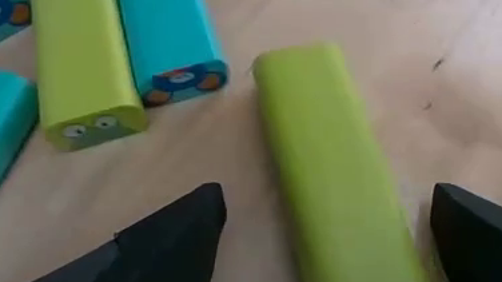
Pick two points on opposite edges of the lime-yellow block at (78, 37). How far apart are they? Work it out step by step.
Real size: about 2.2 cm
Edge pixels: (37, 47), (120, 27)
Size in pixels = sqrt((120 - 37)^2 + (47 - 27)^2) = 85 px
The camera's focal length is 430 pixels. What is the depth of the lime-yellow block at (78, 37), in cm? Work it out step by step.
Distance from the camera = focal length * real size / size in pixels = 430 * 2.2 / 85 = 11.1 cm
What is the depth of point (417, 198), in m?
0.113
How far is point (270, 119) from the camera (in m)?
0.107
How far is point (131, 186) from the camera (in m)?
0.112
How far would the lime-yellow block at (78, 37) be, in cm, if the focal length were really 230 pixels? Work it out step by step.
Distance from the camera = focal length * real size / size in pixels = 230 * 2.2 / 85 = 6.0 cm
